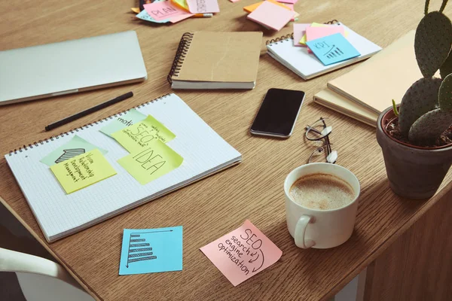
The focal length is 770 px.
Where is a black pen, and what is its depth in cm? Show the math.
Pixel: (88, 111)
Edges: (45, 129), (132, 93)
Size in the image = sqrt((132 - 45)^2 + (129 - 93)^2) = 94 px
Real size ≈ 14.8 cm
Depth = focal length * real size / size in the image = 770 * 14.8 / 94 = 121.2 cm
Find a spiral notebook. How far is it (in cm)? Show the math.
Pixel: (120, 184)
Edges: (27, 200), (219, 137)
Size in the image = sqrt((219 - 27)^2 + (200 - 137)^2) = 202 px
Real size ≈ 28.4 cm
Depth = focal length * real size / size in the image = 770 * 28.4 / 202 = 108.3 cm
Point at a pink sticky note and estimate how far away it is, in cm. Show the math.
Pixel: (242, 253)
Edges: (208, 257), (279, 248)
Size in the image = sqrt((279 - 208)^2 + (257 - 248)^2) = 72 px
Real size ≈ 8.9 cm
Depth = focal length * real size / size in the image = 770 * 8.9 / 72 = 95.2 cm
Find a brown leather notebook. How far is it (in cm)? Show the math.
Pixel: (216, 61)
Edges: (171, 68), (259, 53)
Size in the image = sqrt((259 - 171)^2 + (68 - 53)^2) = 89 px
Real size ≈ 15.0 cm
Depth = focal length * real size / size in the image = 770 * 15.0 / 89 = 129.8 cm
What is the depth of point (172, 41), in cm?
139.5
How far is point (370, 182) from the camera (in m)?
1.041
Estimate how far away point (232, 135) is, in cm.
114.2
